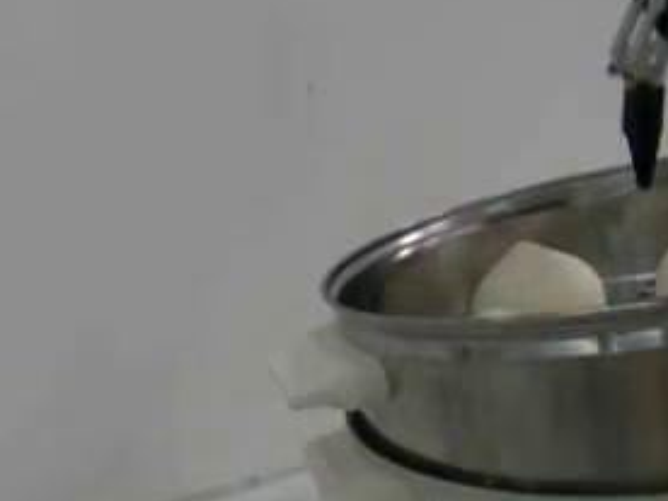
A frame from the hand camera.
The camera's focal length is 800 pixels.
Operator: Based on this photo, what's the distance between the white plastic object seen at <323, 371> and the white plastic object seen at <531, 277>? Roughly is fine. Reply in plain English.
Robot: Close to 0.17 metres.
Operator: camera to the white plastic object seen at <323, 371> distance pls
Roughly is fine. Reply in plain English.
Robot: The white plastic object seen at <323, 371> sits about 0.37 metres away.
